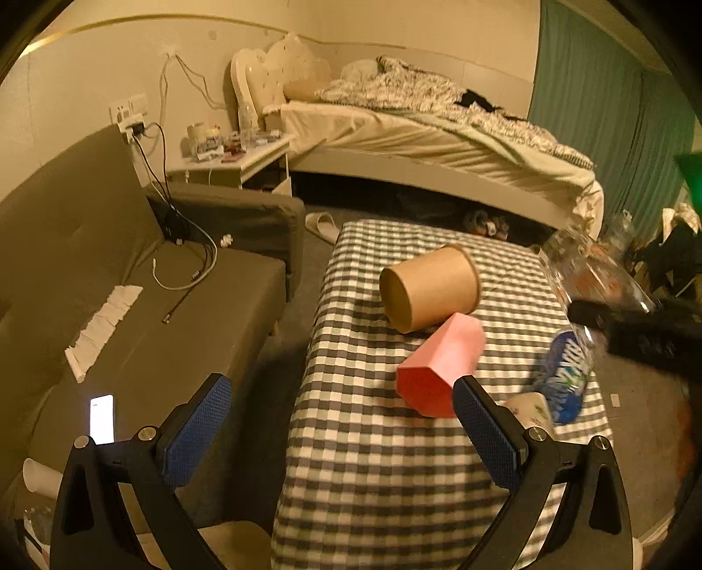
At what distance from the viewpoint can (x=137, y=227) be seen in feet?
2.098

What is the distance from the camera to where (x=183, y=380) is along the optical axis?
1.474ft

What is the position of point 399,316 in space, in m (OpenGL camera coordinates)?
(0.062, -0.017, -0.284)

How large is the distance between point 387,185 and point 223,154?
3.395 feet

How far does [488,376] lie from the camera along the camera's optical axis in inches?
10.24

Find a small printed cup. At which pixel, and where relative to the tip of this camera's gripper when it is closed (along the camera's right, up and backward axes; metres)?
(531, 407), offset (0.168, -0.060, -0.050)

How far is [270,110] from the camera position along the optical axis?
1.113 m

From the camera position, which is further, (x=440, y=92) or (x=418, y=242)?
(x=440, y=92)

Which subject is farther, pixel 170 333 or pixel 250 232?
pixel 250 232

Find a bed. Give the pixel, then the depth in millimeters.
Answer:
[438, 132], 1015 millimeters

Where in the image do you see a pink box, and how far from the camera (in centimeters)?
(438, 364), 20.1 centimeters

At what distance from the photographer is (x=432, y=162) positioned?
1122 mm

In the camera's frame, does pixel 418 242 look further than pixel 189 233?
No

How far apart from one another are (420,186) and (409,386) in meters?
1.223

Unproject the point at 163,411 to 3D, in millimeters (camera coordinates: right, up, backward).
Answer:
(-335, -211, -400)

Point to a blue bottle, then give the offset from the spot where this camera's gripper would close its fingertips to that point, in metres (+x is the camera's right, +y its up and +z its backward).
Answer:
(566, 372), offset (0.224, -0.037, -0.060)

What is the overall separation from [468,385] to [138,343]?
0.649 metres

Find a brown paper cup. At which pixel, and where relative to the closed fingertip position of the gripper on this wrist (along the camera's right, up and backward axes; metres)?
(429, 287), offset (0.086, 0.047, -0.121)

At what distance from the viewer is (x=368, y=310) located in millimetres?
317

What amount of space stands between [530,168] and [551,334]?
112.1 centimetres

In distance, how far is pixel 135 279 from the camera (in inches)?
24.32

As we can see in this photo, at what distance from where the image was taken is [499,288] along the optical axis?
1.170 ft

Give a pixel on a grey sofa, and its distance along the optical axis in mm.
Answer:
[131, 306], 552 mm
